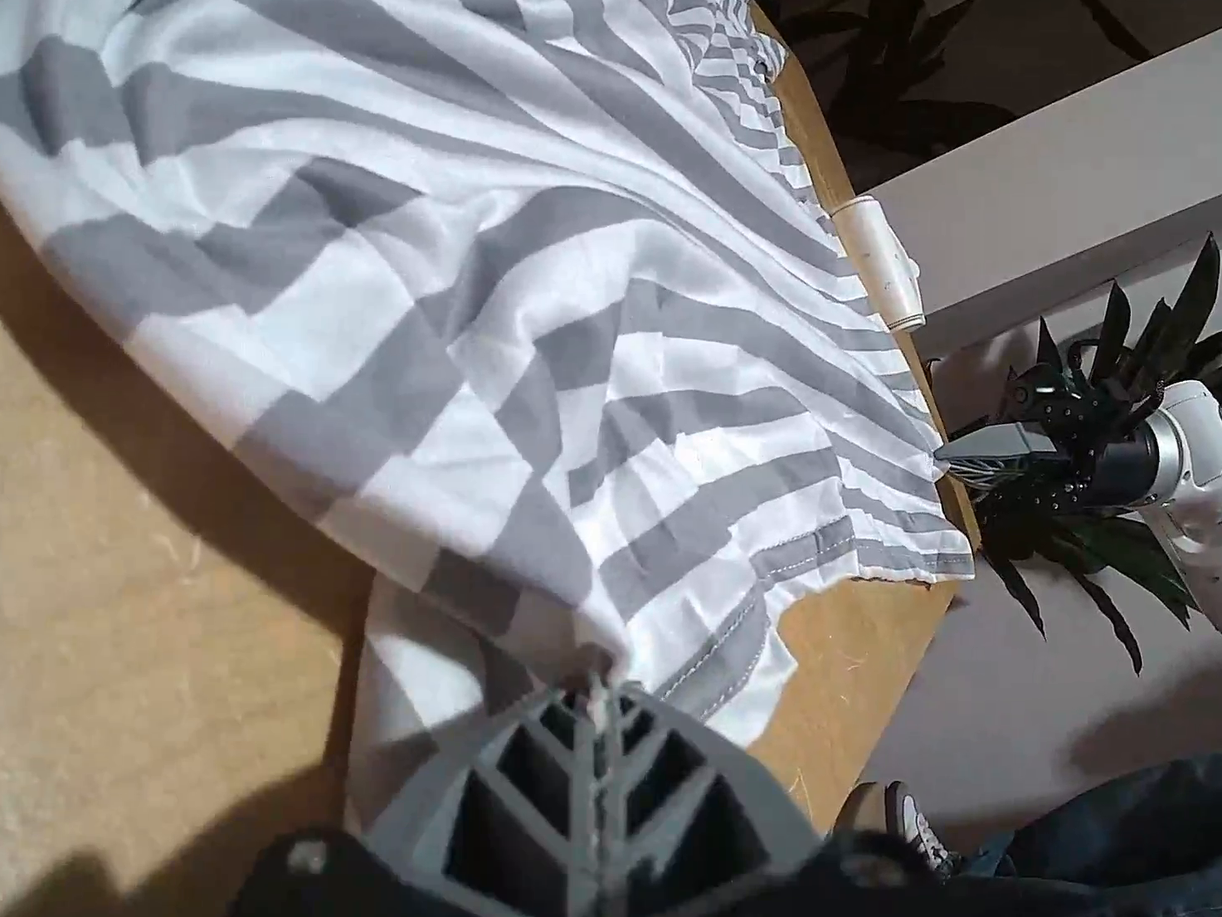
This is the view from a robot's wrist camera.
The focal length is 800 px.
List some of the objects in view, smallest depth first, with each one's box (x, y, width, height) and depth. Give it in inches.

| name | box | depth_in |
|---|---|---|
| white cylindrical object | [829, 194, 95, 137] | 25.0 |
| sneaker | [834, 781, 128, 99] | 45.2 |

